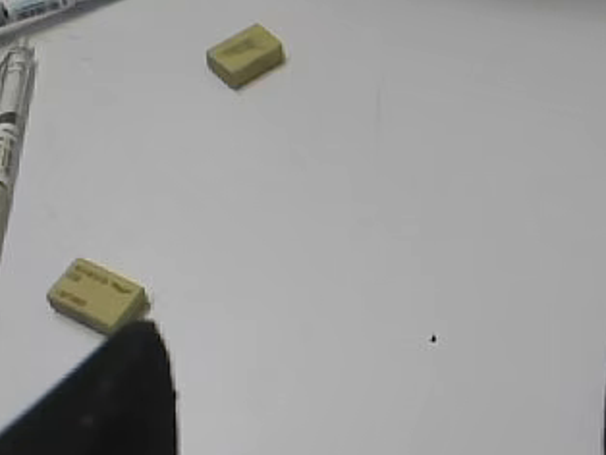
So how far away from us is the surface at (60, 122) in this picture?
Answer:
448 millimetres
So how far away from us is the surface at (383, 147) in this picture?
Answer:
431 millimetres
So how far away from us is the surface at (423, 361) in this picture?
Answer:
367 millimetres
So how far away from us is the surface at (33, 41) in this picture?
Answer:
481 millimetres
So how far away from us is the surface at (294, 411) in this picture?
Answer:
359 millimetres
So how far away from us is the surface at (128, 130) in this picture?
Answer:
444 millimetres
